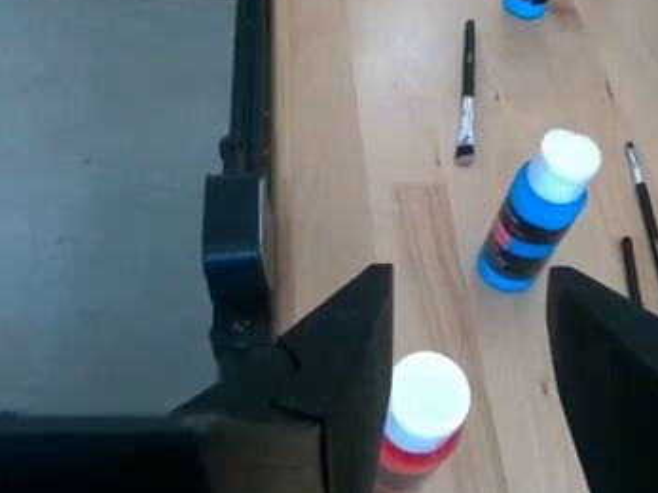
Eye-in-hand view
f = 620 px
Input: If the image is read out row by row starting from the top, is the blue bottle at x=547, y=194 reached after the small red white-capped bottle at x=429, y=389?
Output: no
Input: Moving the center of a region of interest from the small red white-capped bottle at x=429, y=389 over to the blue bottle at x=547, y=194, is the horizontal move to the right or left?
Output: right
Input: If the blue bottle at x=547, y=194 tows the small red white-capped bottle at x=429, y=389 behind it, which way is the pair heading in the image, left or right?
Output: right
